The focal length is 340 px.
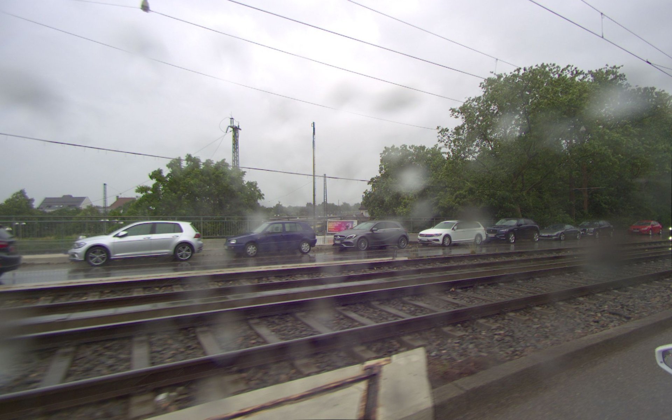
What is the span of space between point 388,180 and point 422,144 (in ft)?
31.8

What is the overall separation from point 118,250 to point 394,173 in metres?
55.7

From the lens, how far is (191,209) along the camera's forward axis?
75.7 feet

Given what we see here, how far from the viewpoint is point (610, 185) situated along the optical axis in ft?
141

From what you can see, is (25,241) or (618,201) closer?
(25,241)

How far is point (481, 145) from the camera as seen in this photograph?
31.2m

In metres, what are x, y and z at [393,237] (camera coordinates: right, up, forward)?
(2.83, -1.22, 17.81)

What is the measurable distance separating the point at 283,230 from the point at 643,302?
11.9 metres

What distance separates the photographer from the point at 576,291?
6.30 m

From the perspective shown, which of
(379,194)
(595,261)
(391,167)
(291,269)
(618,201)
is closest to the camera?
(291,269)

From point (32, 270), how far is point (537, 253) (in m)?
13.9

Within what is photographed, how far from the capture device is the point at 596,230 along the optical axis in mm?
28783

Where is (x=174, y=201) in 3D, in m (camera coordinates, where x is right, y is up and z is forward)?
(-10.73, 0.67, 22.54)

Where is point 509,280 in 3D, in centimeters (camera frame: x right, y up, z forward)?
(375, -143, 756)

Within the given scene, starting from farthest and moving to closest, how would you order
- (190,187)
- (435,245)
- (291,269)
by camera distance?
(190,187)
(435,245)
(291,269)

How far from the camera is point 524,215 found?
117 ft

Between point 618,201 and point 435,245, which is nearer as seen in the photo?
point 435,245

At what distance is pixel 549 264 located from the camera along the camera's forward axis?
9.69 metres

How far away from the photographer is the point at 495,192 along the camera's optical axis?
118 feet

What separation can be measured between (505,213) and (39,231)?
37.1 m

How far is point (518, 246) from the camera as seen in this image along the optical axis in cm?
1539

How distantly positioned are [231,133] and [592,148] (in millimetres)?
34489

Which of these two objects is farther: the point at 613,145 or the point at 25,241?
the point at 613,145
